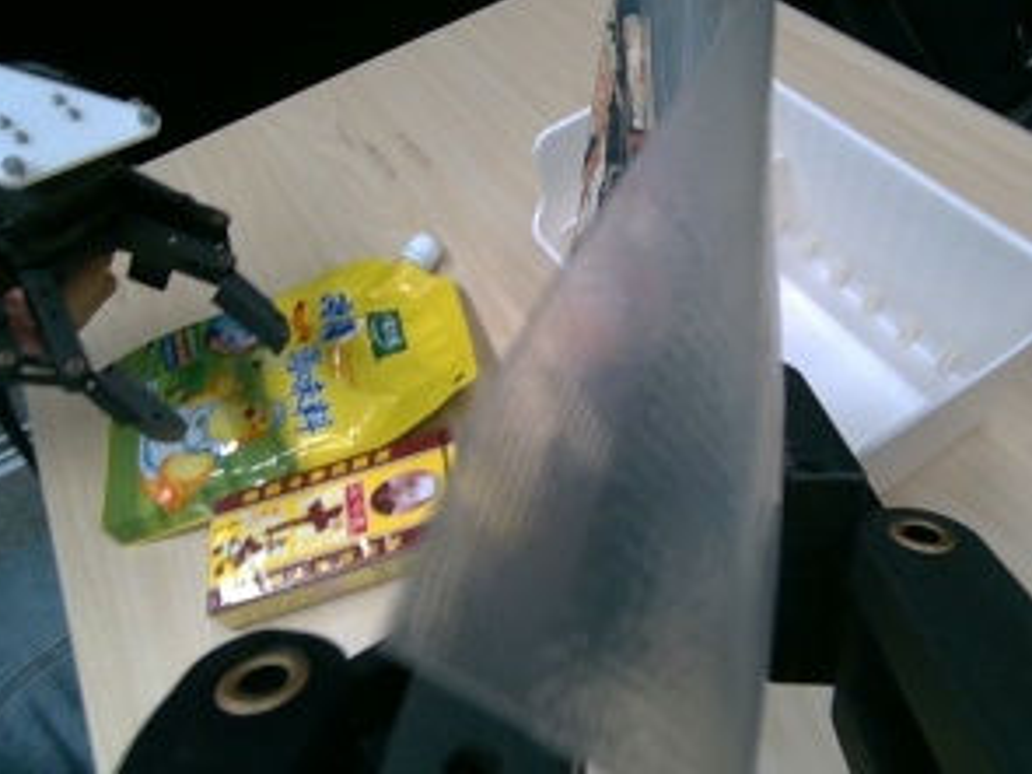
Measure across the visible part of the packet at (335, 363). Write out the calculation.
Physical span: about 19.9 cm
Edge pixels: (110, 460), (464, 309)
Span in pixels = sqrt((464 - 110)^2 + (460 - 309)^2) = 385 px
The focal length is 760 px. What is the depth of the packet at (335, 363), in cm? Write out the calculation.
Distance from the camera = focal length * physical span / span in pixels = 760 * 19.9 / 385 = 39.3 cm
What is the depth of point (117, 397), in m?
0.308
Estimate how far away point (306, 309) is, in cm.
44.7
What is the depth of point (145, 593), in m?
0.365
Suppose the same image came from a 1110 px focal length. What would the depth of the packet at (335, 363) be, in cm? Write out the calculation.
Distance from the camera = focal length * physical span / span in pixels = 1110 * 19.9 / 385 = 57.4 cm
